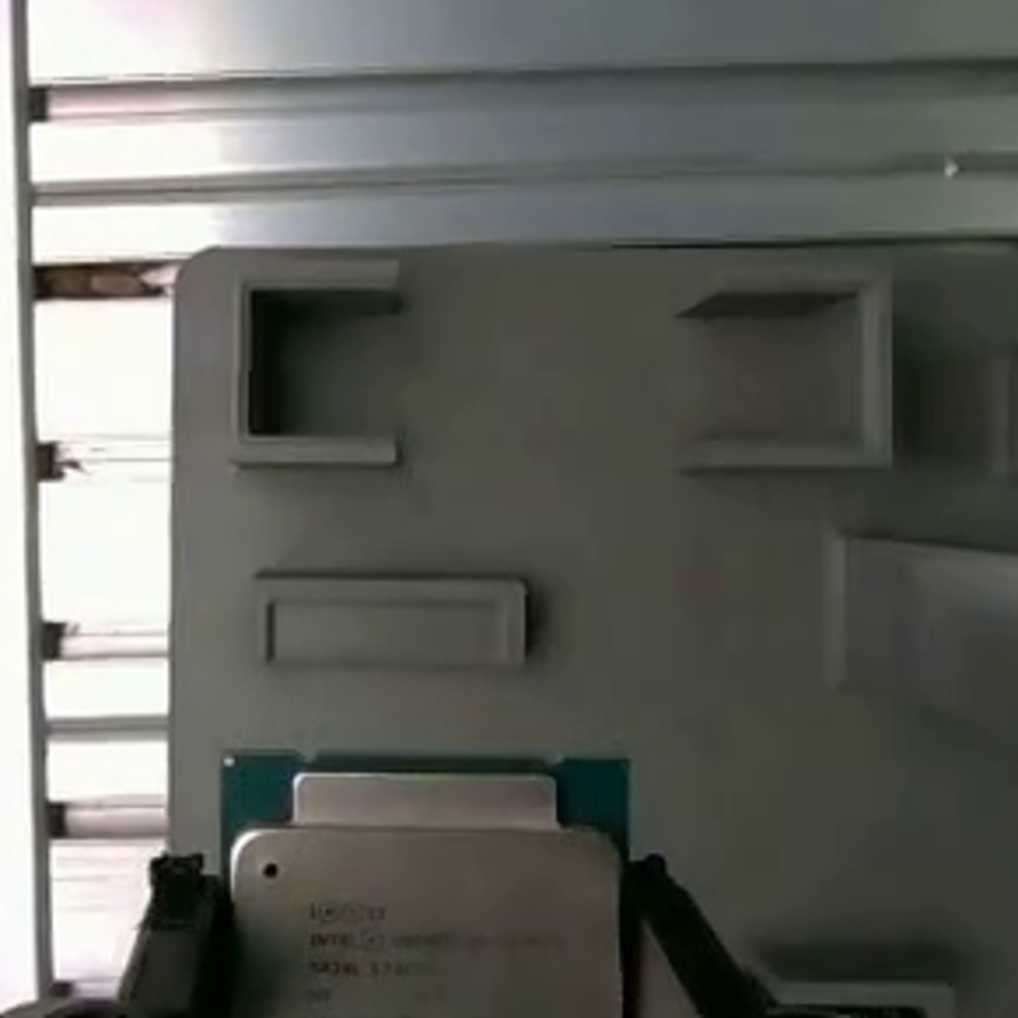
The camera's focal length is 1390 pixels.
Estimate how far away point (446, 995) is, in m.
0.148
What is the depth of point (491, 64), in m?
0.305
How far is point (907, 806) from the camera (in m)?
0.297
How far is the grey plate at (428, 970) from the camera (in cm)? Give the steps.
Physical span ≈ 4.1 cm
Opposite edges: (239, 1004), (617, 1004)
Span in the image = 617 - 239 = 378 px
Depth = focal length * physical span / span in the image = 1390 * 4.1 / 378 = 15.1 cm
